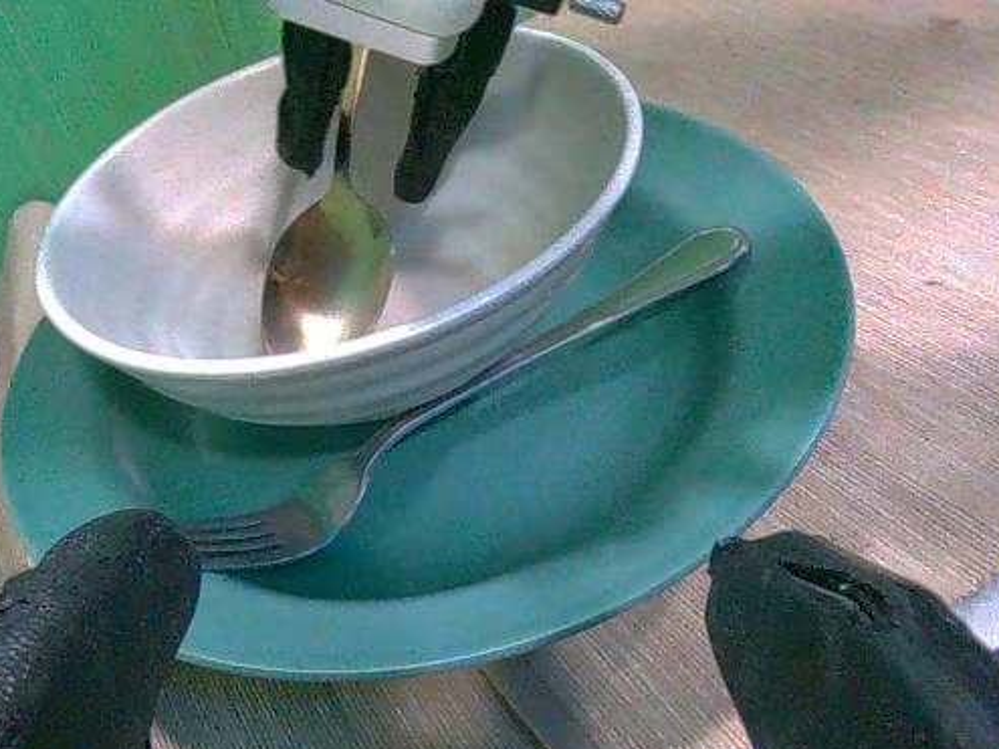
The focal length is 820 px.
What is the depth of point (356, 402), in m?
0.170
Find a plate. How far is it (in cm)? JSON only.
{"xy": [582, 485], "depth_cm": 18.9}
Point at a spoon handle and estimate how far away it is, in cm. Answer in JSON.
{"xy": [711, 251], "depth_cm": 20.9}
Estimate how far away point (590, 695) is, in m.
0.162
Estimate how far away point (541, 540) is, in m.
0.181
